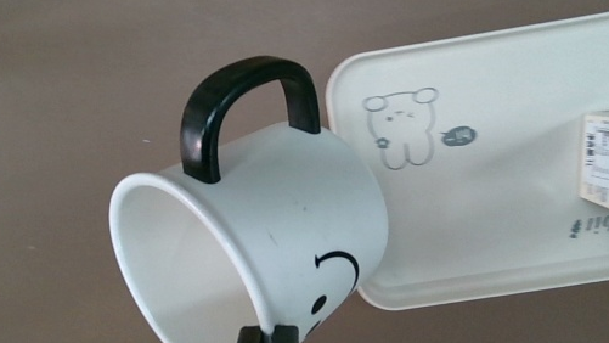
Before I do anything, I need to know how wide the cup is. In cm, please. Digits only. 10.1
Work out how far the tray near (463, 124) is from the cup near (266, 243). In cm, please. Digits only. 28.7
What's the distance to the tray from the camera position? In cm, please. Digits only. 38.3
